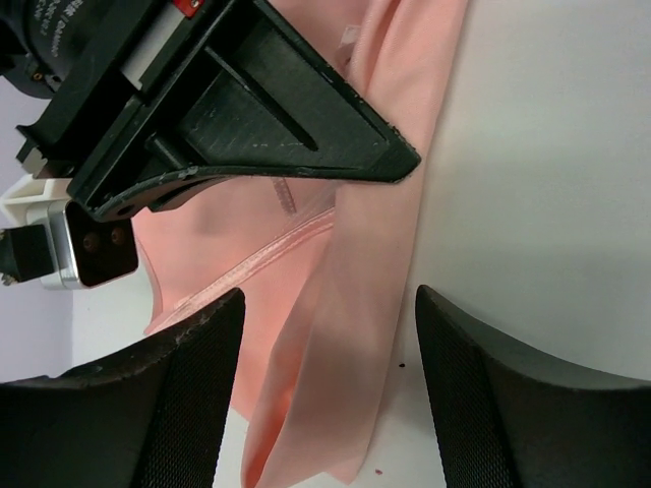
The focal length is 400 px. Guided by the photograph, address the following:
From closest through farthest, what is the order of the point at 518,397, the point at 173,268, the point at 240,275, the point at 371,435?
the point at 518,397 < the point at 371,435 < the point at 240,275 < the point at 173,268

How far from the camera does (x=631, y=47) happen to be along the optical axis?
0.111 metres

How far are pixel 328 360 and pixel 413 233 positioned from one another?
6.2 cm

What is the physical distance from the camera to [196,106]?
0.145 meters

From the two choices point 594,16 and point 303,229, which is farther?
point 303,229

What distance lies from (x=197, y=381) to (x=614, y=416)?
0.281 feet

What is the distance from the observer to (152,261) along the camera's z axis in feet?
1.071

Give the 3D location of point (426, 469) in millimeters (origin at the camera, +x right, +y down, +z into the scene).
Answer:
(37, 87, 155)

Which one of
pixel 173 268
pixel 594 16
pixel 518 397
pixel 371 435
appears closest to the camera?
pixel 518 397

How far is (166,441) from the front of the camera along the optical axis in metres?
0.081

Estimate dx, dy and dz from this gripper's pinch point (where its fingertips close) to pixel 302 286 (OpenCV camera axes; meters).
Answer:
(-0.012, 0.000, 0.039)

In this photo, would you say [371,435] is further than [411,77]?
Yes

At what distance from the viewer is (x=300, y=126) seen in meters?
0.141

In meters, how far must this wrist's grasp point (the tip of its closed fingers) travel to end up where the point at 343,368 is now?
0.036

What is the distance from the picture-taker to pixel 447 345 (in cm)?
11.0

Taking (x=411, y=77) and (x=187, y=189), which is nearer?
(x=411, y=77)

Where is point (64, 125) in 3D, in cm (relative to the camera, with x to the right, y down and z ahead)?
(-8.9, -4.0, 13.2)

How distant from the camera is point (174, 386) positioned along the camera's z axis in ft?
0.279

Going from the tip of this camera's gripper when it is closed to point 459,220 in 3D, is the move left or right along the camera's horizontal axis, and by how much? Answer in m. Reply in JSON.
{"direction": "right", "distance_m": 0.049}

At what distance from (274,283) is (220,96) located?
3.80 inches

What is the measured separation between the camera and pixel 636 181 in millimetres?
110

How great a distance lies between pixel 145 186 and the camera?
14.6cm

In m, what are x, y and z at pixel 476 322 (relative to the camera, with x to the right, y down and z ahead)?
(0.040, 0.021, 0.109)

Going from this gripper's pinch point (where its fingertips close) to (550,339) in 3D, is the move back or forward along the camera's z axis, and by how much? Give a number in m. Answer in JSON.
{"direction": "back", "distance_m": 0.025}

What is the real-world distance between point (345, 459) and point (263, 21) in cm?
17.7

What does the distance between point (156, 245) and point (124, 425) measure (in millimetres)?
279

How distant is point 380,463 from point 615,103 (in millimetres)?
158
